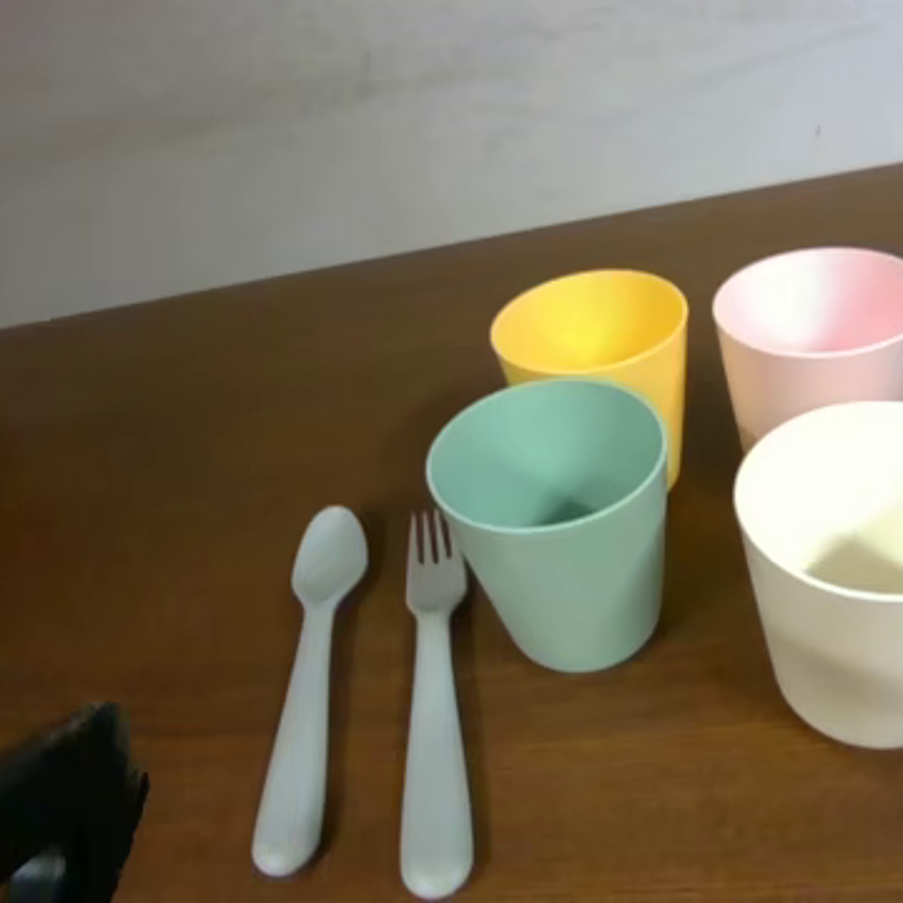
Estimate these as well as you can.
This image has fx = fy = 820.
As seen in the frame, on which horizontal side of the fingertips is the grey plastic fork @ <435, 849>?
left

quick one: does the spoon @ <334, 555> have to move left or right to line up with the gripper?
right

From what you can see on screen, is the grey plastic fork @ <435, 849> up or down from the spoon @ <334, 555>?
down

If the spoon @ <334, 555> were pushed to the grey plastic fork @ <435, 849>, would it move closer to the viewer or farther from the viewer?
closer

